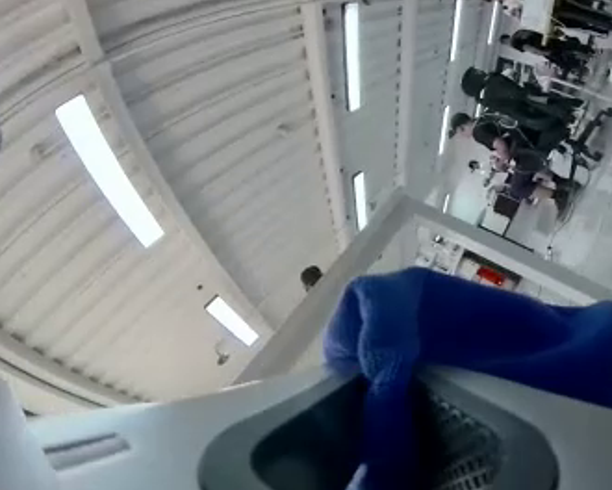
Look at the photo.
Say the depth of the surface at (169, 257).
The range from the camera to the surface at (169, 257) is 282.0 centimeters.
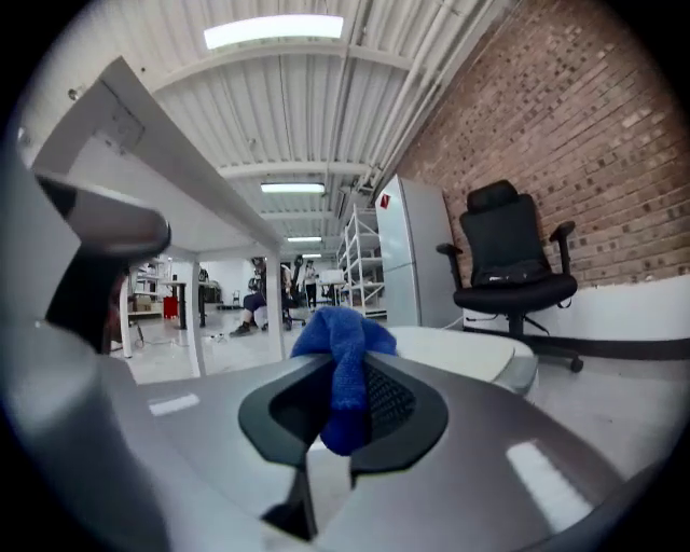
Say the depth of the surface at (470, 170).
The range from the camera to the surface at (470, 170) is 109.9 centimeters.
